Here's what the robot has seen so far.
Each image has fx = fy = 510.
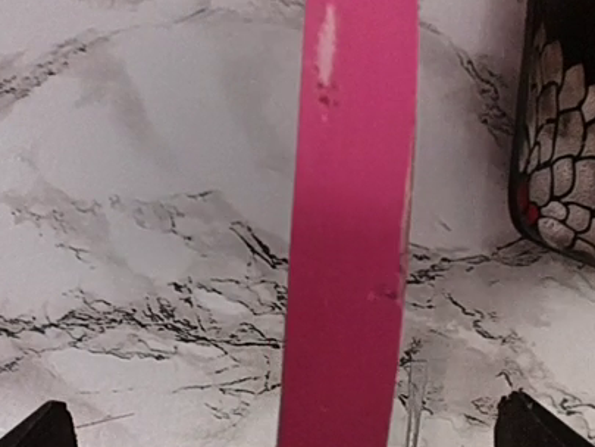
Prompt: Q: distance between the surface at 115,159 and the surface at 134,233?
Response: It's about 2.7 centimetres.

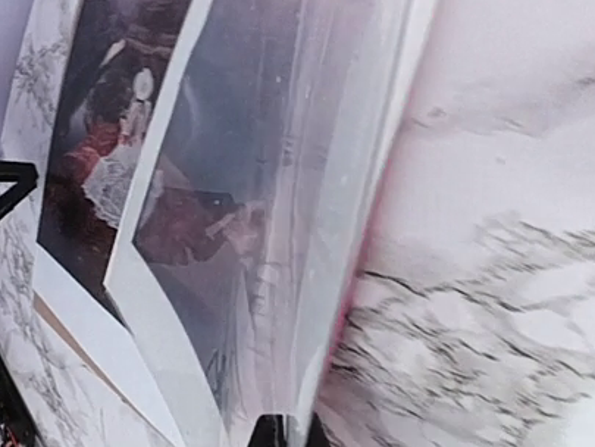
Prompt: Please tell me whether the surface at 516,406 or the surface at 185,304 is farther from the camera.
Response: That's the surface at 185,304.

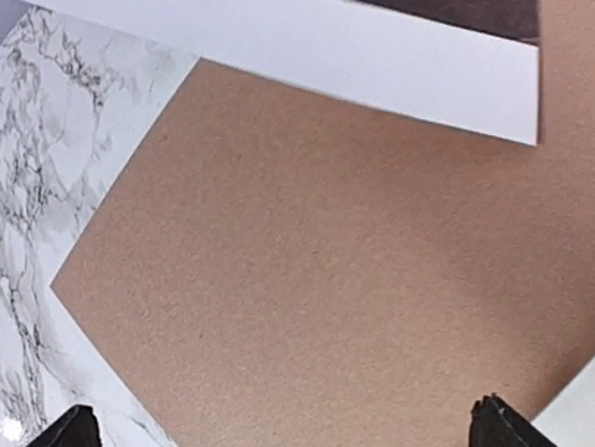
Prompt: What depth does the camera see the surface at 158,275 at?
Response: Estimated at 25.8 centimetres.

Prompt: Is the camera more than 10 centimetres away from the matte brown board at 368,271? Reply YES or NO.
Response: YES.

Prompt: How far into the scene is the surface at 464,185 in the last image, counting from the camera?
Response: It's 20.7 centimetres away.

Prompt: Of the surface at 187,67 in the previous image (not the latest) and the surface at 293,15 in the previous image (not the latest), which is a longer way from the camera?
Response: The surface at 187,67 in the previous image (not the latest).

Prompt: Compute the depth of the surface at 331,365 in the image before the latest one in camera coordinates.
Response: I'd estimate 22.6 centimetres.

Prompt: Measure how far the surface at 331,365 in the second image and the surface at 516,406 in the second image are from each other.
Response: Straight line: 8.7 centimetres.

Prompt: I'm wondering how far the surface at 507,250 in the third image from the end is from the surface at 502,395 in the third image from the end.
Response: ~5.5 centimetres

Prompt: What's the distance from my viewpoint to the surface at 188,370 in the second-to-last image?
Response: Looks like 28.8 centimetres.

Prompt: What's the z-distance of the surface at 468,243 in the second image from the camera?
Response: The depth is 18.5 centimetres.

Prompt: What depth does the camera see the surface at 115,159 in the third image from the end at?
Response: It's about 17.2 centimetres away.

